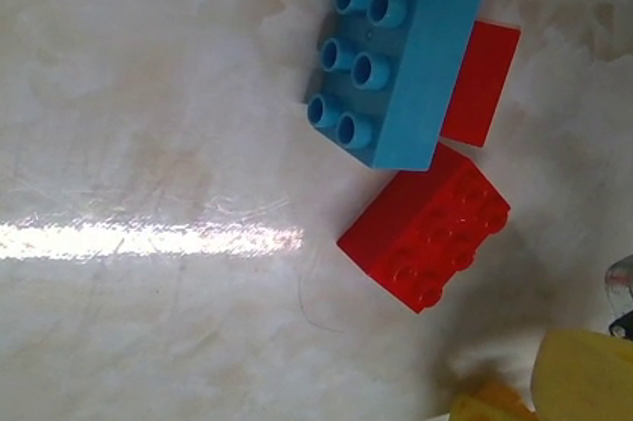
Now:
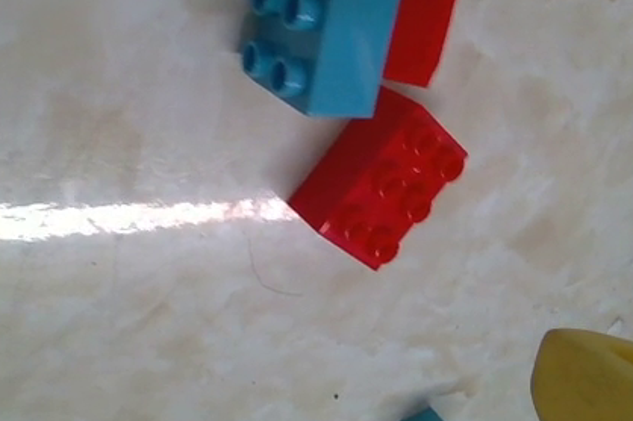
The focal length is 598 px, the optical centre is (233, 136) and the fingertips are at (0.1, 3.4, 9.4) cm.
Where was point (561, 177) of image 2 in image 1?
[595, 231]
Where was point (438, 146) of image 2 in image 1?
[484, 199]
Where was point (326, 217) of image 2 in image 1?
[375, 260]
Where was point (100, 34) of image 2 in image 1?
[184, 82]
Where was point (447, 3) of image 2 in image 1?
[502, 69]
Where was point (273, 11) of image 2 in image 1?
[341, 69]
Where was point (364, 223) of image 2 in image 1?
[411, 268]
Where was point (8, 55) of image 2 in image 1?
[102, 98]
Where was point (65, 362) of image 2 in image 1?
[122, 383]
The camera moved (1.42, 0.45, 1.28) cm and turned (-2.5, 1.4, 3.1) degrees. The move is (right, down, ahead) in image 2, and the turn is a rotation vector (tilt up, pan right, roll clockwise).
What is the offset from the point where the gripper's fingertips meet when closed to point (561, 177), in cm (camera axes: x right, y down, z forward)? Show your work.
In image 1: (595, 231)
Lens distortion: small, but the point shifts too little to triangulate reliably
Depth by eye ≈ 24.6 cm
Right of the camera = (x − centre x) × depth ÷ focal length = (561 − 233) × 24.6 ÷ 598 = 13.5 cm
Down from the camera = (y − centre y) × depth ÷ focal length = (177 − 136) × 24.6 ÷ 598 = 1.7 cm
Offset = (right, down, depth) − fingertips = (13.5, 1.7, 24.6) − (0.1, 3.4, 9.4) = (13.4, -1.7, 15.2) cm
If I closed now, would that point be between the fingertips? no
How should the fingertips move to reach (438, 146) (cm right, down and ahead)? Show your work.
In image 1: (484, 199)
Lens distortion: small
Corrected for the turn = (484, 199) rotated by (2.5, -1.4, -3.1) degrees = (469, 159)
Parallax in x = 469 − 438 = 31 px
Pixels from centre = 469 − 233 = 236 px
Depth = (focal length × move right − pixels from centre × move ahead) ÷ parallax = (598 × 1.42 − 236 × 1.28) ÷ 31 = (849.16 − 302.08) ÷ 31 = 547.08 ÷ 31 = 17.6 cm
Right of the camera = (x − centre x) × depth ÷ focal length = (438 − 233) × 17.6 ÷ 598 = 6.0 cm
Down from the camera = (y − centre y) × depth ÷ focal length = (146 − 136) × 17.6 ÷ 598 = 0.3 cm
Offset = (right, down, depth) − fingertips = (6.0, 0.3, 17.6) − (0.1, 3.4, 9.4) = (5.9, -3.1, 8.2) cm
If I closed now, would that point be between the fingertips? no
